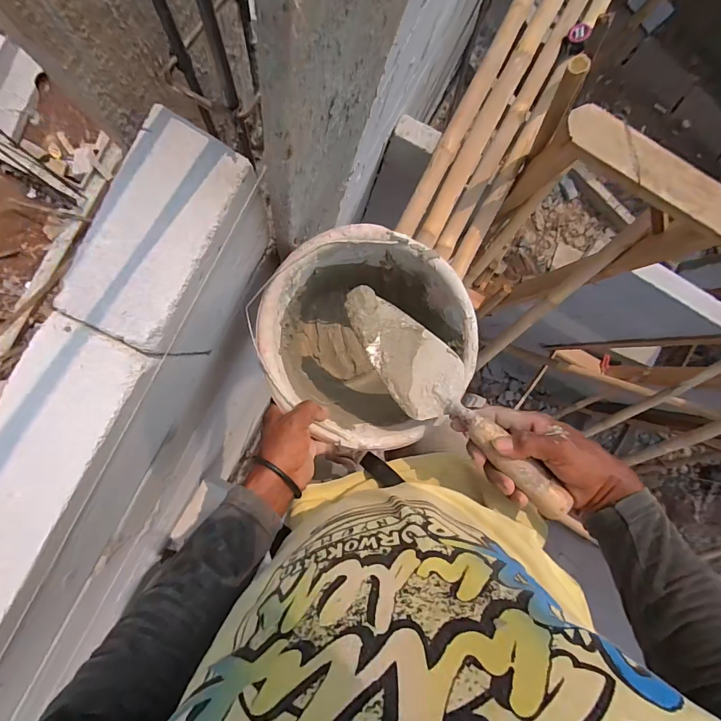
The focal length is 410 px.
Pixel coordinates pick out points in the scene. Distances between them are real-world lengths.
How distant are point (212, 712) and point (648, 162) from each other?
4.453ft

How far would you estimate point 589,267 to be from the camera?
157.4cm

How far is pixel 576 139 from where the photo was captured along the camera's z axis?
3.471 ft

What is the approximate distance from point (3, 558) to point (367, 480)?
357 mm

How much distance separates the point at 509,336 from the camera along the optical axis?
2000 millimetres

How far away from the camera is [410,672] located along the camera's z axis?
0.180 metres

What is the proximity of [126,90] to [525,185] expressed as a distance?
52.73 inches

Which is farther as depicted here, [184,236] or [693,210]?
[693,210]

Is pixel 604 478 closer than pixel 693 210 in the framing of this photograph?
Yes

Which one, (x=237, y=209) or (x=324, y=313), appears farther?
(x=324, y=313)

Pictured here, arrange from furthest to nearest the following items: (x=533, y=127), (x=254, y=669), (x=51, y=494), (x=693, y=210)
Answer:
1. (x=533, y=127)
2. (x=693, y=210)
3. (x=51, y=494)
4. (x=254, y=669)

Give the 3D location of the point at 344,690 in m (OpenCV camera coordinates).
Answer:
(-0.007, 0.146, 0.175)

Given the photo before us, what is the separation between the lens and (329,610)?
23.0 cm

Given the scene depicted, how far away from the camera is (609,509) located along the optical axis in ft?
1.246

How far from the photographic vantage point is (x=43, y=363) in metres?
0.277

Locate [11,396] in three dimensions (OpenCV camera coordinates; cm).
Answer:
(-24.0, 2.5, 27.5)

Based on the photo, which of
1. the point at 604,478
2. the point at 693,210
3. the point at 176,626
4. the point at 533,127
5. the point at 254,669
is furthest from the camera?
the point at 533,127

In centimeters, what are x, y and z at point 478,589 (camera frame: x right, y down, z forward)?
(6.7, 13.1, 23.0)

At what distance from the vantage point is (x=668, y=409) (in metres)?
2.198

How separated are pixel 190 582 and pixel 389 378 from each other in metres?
0.266

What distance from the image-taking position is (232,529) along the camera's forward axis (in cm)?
36.3

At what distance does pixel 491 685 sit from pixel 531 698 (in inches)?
0.61

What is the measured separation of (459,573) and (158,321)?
26.1 centimetres
